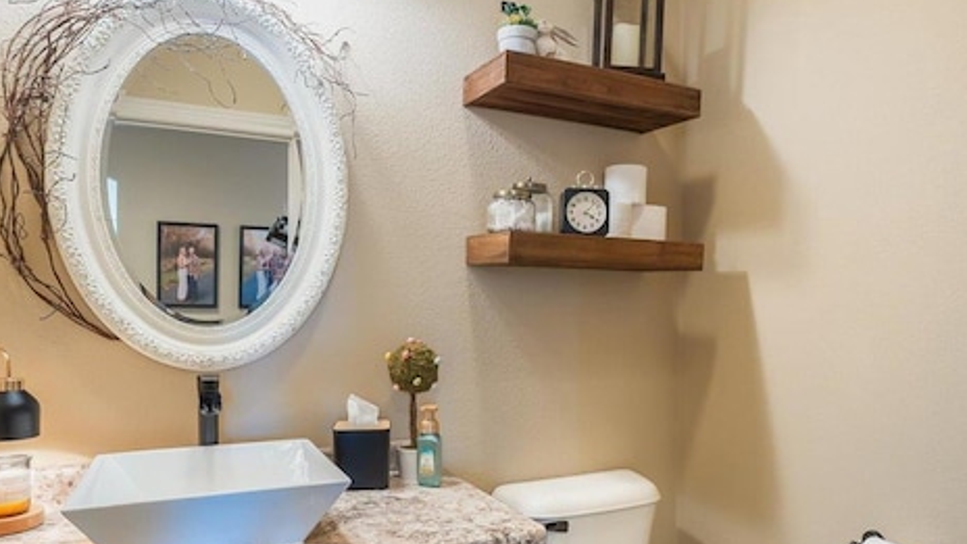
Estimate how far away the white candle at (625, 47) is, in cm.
193.2
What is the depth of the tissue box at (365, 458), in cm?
159.7
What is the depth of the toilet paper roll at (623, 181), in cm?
191.9
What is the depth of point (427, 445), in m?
1.688
